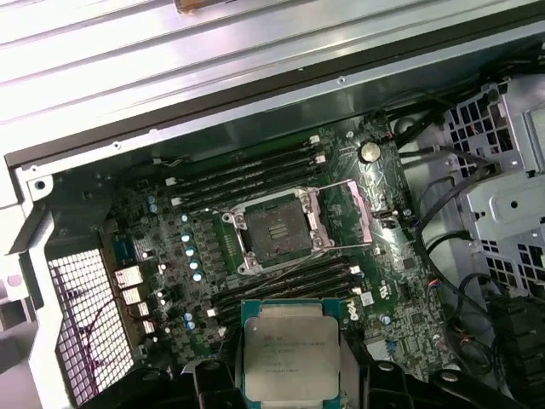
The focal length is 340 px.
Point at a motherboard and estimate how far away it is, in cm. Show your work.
Position in the image: (303, 215)
Edges: (127, 303), (412, 243)
Size in the image = √((412 - 127)² + (303 - 243)²) = 291 px
Actual size ≈ 29.2 cm
Distance from the camera = focal length × actual size / size in the image = 340 × 29.2 / 291 = 34.1 cm
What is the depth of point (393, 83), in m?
0.238
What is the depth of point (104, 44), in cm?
36.3
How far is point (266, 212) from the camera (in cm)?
34.7
